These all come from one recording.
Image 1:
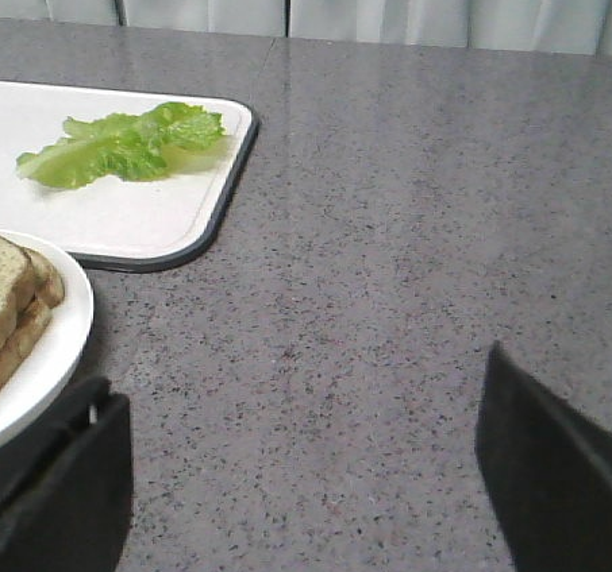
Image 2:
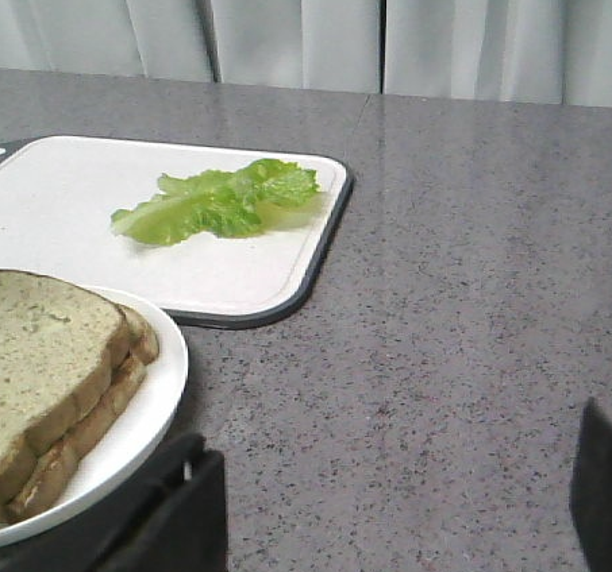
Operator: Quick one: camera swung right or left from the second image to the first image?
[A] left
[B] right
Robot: B
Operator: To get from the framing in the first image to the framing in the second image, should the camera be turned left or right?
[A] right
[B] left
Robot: B
